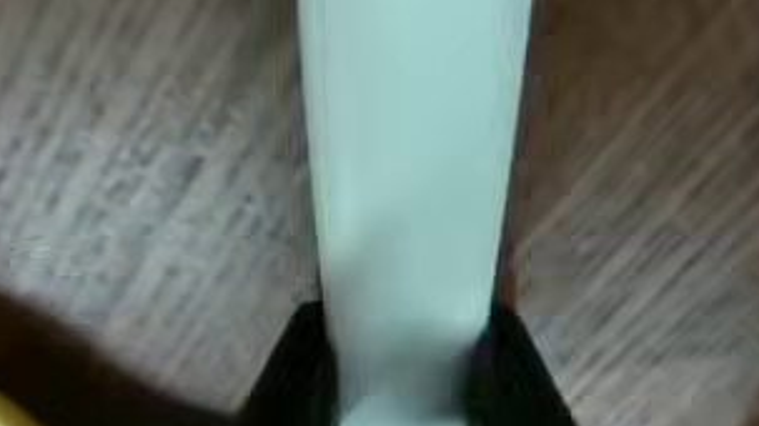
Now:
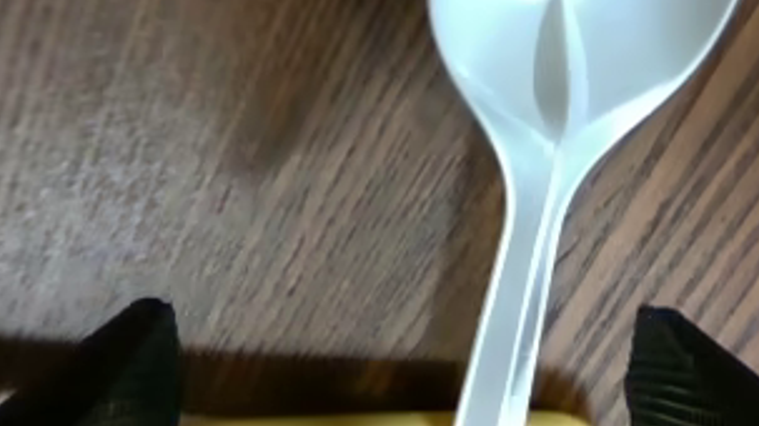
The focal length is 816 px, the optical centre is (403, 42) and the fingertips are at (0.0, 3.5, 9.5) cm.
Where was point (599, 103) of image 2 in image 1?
out of view
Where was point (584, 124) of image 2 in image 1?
out of view
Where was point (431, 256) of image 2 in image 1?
[745, 399]
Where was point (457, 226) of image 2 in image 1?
out of view
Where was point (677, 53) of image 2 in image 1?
out of view
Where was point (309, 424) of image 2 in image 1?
out of view
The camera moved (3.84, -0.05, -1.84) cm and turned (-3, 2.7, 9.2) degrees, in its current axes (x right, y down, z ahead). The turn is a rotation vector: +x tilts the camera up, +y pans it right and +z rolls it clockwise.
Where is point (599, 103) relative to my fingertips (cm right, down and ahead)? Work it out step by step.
Match in image 1: out of view, so can't triangulate
Depth ≈ 9.7 cm
Right of the camera = (x − centre x) × depth / focal length = (599 − 403) × 9.7 / 816 = 2.3 cm
Down from the camera = (y − centre y) × depth / focal length = (103 − 42) × 9.7 / 816 = 0.7 cm
Offset = (right, down, depth) − fingertips = (2.3, 0.7, 9.7) − (0.0, 3.5, 9.5) = (2.3, -2.8, 0.2) cm
Would closing now pinch that exact spot? no
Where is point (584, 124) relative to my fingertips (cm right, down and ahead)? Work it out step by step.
Match in image 1: out of view, so can't triangulate
Depth ≈ 9.7 cm
Right of the camera = (x − centre x) × depth / focal length = (584 − 403) × 9.7 / 816 = 2.2 cm
Down from the camera = (y − centre y) × depth / focal length = (124 − 42) × 9.7 / 816 = 1.0 cm
Offset = (right, down, depth) − fingertips = (2.2, 1.0, 9.7) − (0.0, 3.5, 9.5) = (2.2, -2.5, 0.2) cm
Would closing now pinch that exact spot? no
